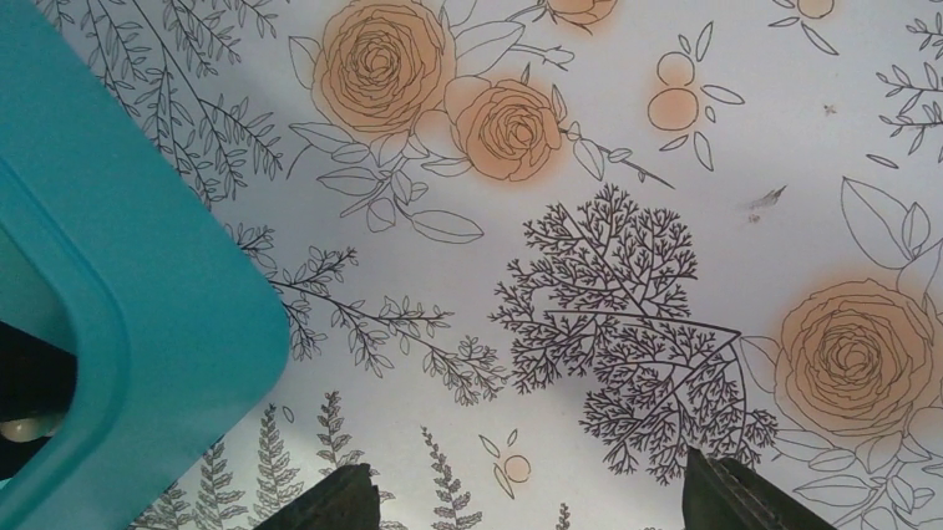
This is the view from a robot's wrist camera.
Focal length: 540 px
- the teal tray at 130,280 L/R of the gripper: Left
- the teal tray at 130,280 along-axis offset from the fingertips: 2.5 cm
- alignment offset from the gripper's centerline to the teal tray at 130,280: Left: 8.4 cm, then up: 3.0 cm
